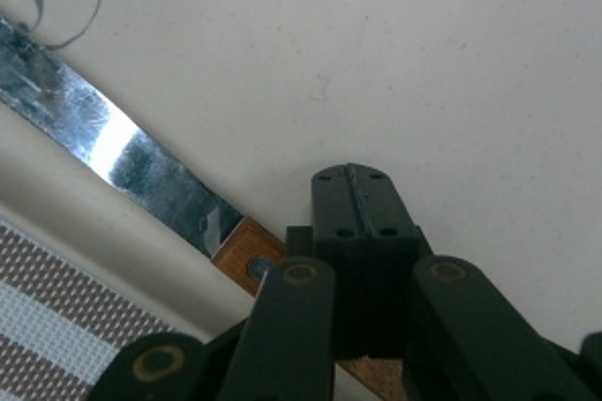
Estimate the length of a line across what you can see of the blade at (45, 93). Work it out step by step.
True span ≈ 1.6 cm
Edges: (27, 118), (68, 65)
Span in the image = √((68 - 27)² + (118 - 65)²) = 67 px
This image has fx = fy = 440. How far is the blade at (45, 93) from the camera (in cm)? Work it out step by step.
Depth = focal length × true span / span in the image = 440 × 1.6 / 67 = 10.5 cm
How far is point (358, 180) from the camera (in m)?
0.092
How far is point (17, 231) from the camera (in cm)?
10.8
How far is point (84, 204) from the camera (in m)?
0.105
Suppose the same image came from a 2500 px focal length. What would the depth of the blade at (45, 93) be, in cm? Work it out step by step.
Depth = focal length × true span / span in the image = 2500 × 1.6 / 67 = 59.7 cm
